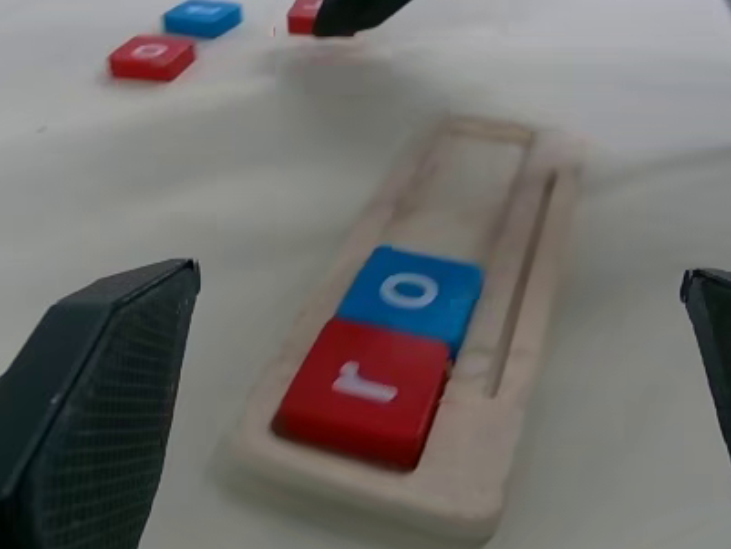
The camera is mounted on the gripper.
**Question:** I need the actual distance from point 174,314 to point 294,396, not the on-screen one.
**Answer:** Around 7.6 centimeters

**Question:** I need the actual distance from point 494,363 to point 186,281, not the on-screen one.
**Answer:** Around 10.2 centimeters

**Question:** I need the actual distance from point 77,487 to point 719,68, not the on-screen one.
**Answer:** Around 37.6 centimeters

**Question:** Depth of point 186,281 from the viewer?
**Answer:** Around 10.0 centimeters

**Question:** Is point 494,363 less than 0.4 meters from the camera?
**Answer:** Yes

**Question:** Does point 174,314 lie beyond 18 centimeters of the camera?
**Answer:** No

